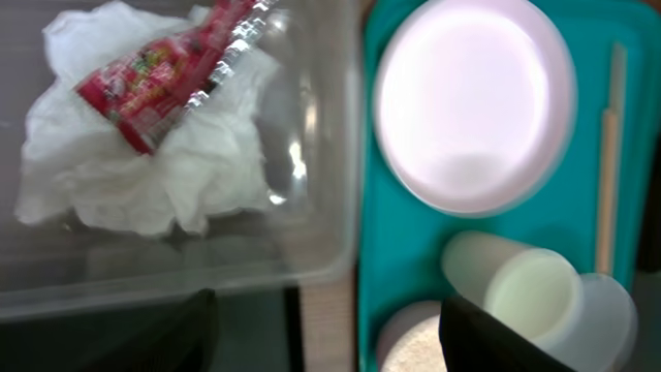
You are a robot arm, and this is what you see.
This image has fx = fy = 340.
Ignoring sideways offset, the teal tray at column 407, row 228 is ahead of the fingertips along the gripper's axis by 0.19 m.
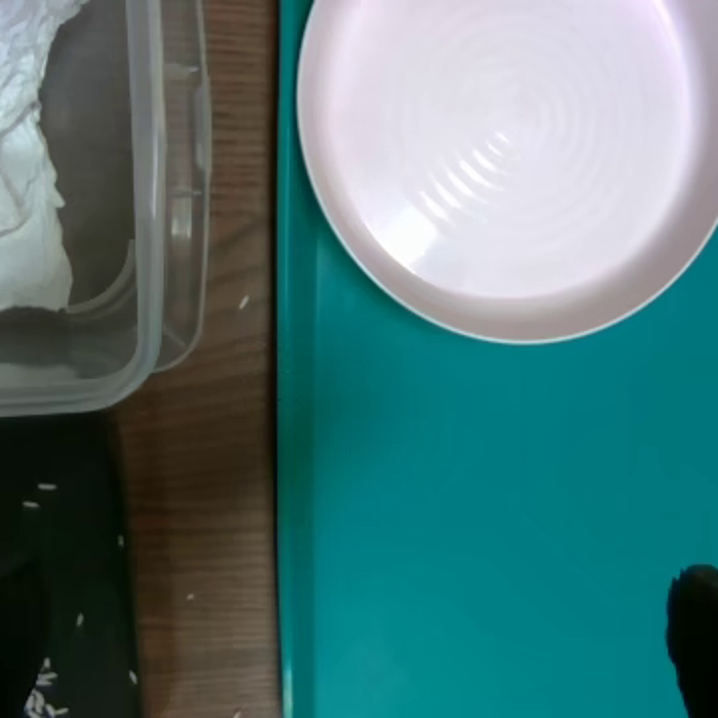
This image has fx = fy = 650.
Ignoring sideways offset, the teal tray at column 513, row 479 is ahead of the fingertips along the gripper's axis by 0.17 m.
